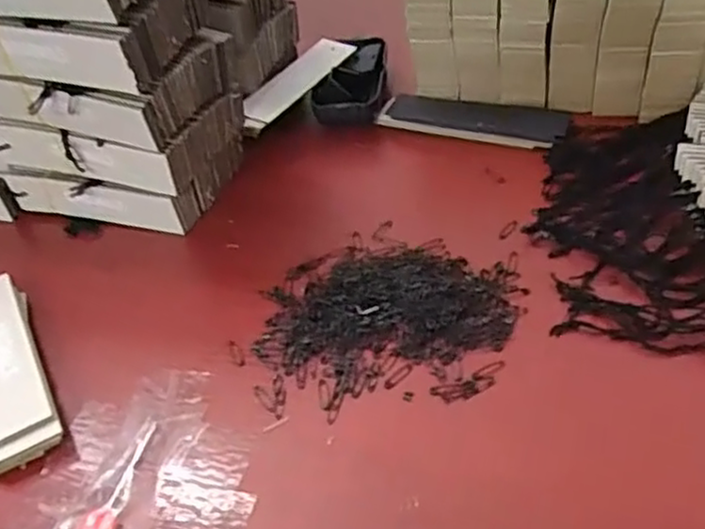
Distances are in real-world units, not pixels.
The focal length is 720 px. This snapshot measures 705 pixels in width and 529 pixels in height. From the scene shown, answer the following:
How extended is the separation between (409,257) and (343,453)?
0.450ft

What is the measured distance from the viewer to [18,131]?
1.509 feet

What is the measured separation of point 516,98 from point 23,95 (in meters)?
0.330

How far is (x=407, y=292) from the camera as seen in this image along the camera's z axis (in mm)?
402

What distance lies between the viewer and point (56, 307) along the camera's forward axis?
45.5cm

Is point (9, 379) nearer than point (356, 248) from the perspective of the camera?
Yes

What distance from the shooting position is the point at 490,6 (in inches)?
19.60

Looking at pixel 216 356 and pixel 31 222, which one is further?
pixel 31 222

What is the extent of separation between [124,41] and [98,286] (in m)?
0.167

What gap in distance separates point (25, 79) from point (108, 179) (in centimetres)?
7.2

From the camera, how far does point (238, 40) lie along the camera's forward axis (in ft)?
1.642

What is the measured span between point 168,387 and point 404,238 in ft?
0.542

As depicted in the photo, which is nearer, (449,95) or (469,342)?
(469,342)

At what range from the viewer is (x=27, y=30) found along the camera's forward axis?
387 millimetres

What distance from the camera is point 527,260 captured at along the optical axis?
0.416 meters

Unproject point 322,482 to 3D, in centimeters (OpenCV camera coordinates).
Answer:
(-1.3, 9.8, 32.4)

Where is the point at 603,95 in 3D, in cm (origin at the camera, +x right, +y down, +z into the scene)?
(18.0, -12.1, 50.8)

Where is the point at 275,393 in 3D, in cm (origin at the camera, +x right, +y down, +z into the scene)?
(-3.9, 6.6, 36.8)

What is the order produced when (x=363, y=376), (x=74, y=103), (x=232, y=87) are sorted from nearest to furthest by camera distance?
(x=363, y=376), (x=74, y=103), (x=232, y=87)

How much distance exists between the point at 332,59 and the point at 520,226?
0.732ft

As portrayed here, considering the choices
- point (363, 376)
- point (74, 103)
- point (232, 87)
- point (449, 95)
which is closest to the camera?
point (363, 376)

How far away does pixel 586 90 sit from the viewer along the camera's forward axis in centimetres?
51.0

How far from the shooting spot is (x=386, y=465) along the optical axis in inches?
12.88
